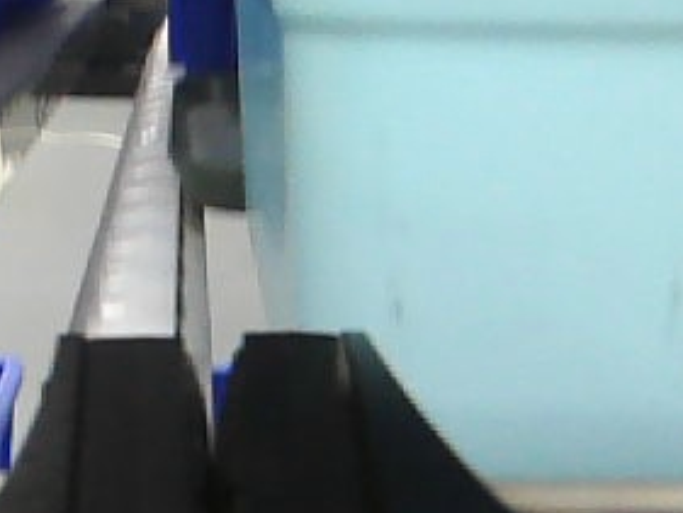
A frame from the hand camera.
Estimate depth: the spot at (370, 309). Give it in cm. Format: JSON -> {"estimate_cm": 26.3}
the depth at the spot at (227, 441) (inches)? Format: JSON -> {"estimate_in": 4.0}
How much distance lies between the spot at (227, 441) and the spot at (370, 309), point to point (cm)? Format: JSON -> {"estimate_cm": 16.1}
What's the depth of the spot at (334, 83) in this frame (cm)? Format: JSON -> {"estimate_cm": 24.0}
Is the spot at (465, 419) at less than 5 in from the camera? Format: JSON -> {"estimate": false}
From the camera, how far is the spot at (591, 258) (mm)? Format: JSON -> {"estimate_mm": 260}
